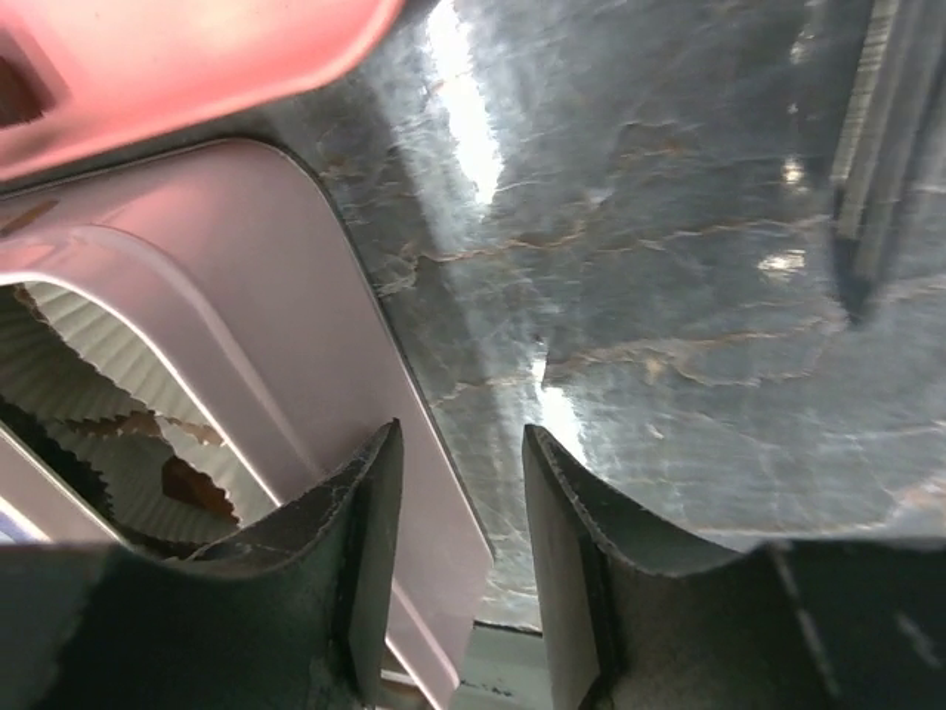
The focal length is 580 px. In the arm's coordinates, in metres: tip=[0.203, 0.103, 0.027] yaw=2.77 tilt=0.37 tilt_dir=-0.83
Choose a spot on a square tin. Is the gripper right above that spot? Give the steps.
Square tin: pixel (297, 327)
Going straight down, the gripper lands at: (484, 390)
Error right in the image ≈ -0.032 m
Error up in the image ≈ 0.038 m
Image right, in the arm's axes = (cos(yaw), sin(yaw)) = (cos(2.77), sin(2.77)) = (-0.932, 0.363)
Image up, in the arm's axes = (-sin(yaw), cos(yaw)) = (-0.363, -0.932)
Move = error right × image right + error up × image up = -0.032 × (-0.932, 0.363) + 0.038 × (-0.363, -0.932) = (0.016, -0.047) m
New position = tip + move = (0.203, 0.103) + (0.016, -0.047) = (0.219, 0.056) m
Length of the move = √(0.016² + (-0.047)²) = 0.050 m
Lined up (within 0.02 m)? 0.050 ≥ 0.02, so no
